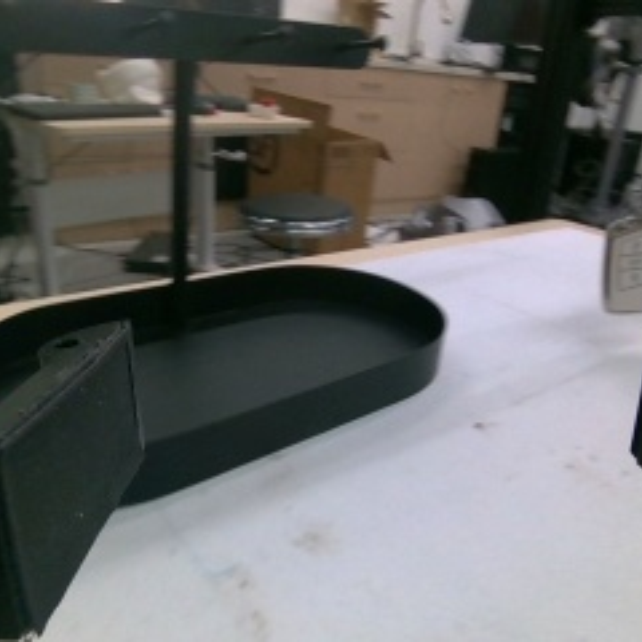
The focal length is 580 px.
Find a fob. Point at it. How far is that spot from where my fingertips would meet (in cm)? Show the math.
Where the fingertips would meet: pixel (378, 359), depth ≈ 11.4 cm
Fob: pixel (635, 255), depth ≈ 43.4 cm
Forward = object depth − fingertip depth = 43.4 − 11.4 = 32.0 cm
Right of the fingertips ≈ 22.0 cm
Down from the fingertips ≈ -5.7 cm
Total distance = √(forward² + right² + down²) = √(32.0² + 22.0² + (-5.7)²) = 39.2 cm
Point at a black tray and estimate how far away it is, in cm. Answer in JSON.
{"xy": [298, 346], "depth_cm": 38.8}
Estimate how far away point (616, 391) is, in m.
0.370
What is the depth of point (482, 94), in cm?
320.1
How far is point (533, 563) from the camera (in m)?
0.233
